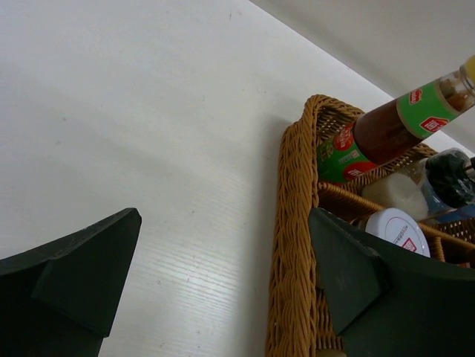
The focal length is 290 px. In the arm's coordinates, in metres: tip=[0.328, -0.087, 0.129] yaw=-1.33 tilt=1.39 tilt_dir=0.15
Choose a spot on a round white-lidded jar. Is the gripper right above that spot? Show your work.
Round white-lidded jar: pixel (391, 224)
Going straight down, the gripper lands at: (163, 261)
Error right in the image ≈ 0.153 m
Error up in the image ≈ 0.022 m
Image right, in the arm's axes = (cos(yaw), sin(yaw)) = (cos(-1.33), sin(-1.33)) = (0.238, -0.971)
Image up, in the arm's axes = (-sin(yaw), cos(yaw)) = (0.971, 0.238)
Move = error right × image right + error up × image up = 0.153 × (0.238, -0.971) + 0.022 × (0.971, 0.238) = (0.058, -0.143) m
Target = tip + move = (0.328, -0.087) + (0.058, -0.143) = (0.386, -0.230) m
Distance to move = √(0.058² + (-0.143)²) = 0.154 m
Lined up (within 0.02 m)? 0.154 ≥ 0.02, so no
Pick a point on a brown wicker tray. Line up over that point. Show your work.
Brown wicker tray: pixel (300, 330)
Going straight down, the gripper lands at: (163, 261)
Error right in the image ≈ 0.089 m
Error up in the image ≈ -0.053 m
Image right, in the arm's axes = (cos(yaw), sin(yaw)) = (cos(-1.33), sin(-1.33)) = (0.238, -0.971)
Image up, in the arm's axes = (-sin(yaw), cos(yaw)) = (0.971, 0.238)
Move = error right × image right + error up × image up = 0.089 × (0.238, -0.971) + (-0.053) × (0.971, 0.238) = (-0.030, -0.099) m
Target = tip + move = (0.328, -0.087) + (-0.030, -0.099) = (0.298, -0.186) m
Distance to move = √((-0.030)² + (-0.099)²) = 0.103 m
Lined up before the move (within 0.02 m)? 0.103 ≥ 0.02, so no
